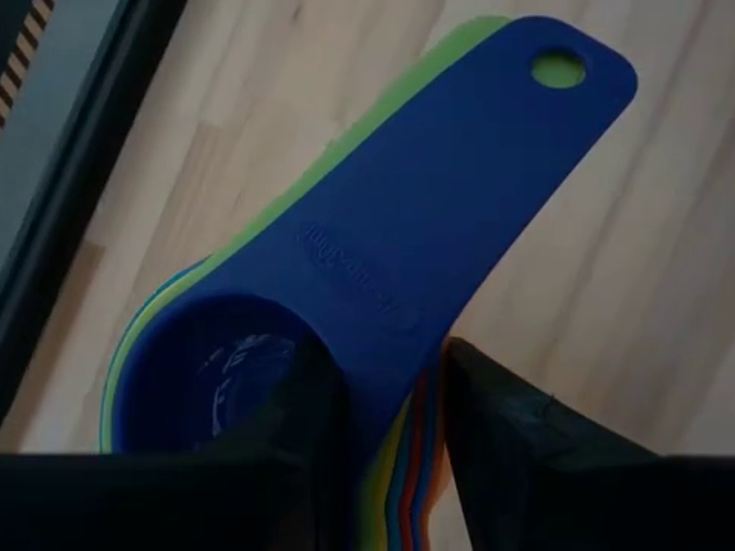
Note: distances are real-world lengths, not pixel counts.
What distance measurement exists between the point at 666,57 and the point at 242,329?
0.601ft

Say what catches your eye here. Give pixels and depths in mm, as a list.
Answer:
- stacked measuring cups [368,291]: 88 mm

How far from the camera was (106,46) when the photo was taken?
0.24 m

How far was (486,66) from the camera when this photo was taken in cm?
9.5

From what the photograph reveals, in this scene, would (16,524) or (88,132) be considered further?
(88,132)

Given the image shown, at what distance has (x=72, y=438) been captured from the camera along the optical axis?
236 mm

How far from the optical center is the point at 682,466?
0.131 ft

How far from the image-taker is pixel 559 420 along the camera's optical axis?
0.07 m

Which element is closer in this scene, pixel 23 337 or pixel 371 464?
pixel 371 464

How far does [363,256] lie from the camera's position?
0.09m

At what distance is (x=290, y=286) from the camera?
9.1 cm

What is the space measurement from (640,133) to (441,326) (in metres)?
0.14

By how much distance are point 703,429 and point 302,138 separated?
0.19m

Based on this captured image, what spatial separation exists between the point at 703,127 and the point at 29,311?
30.4cm

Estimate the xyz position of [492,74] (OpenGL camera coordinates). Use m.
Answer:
(0.024, 0.038, -0.095)

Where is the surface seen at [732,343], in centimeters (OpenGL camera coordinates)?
(12.2, -2.3, -16.7)

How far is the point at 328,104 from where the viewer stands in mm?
221

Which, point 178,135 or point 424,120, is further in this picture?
point 178,135
